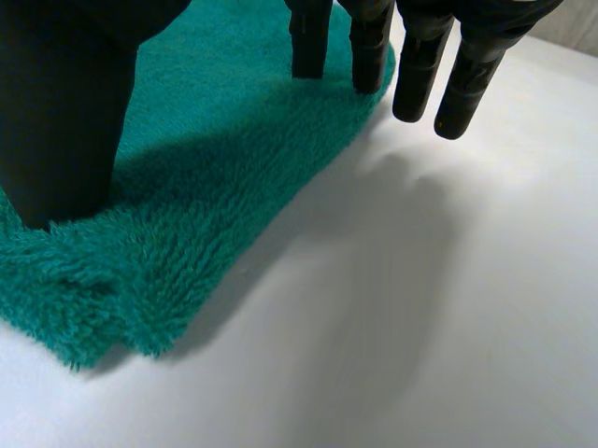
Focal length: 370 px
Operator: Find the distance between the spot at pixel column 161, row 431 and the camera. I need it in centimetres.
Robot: about 14.8 centimetres
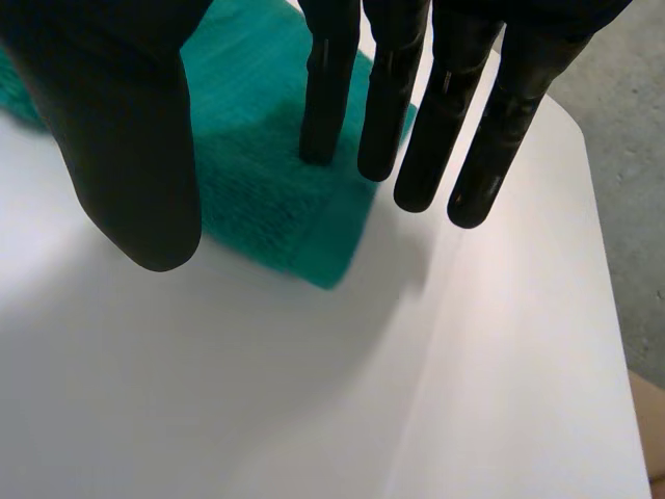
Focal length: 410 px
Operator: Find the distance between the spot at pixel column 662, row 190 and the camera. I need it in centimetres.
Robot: about 58.3 centimetres
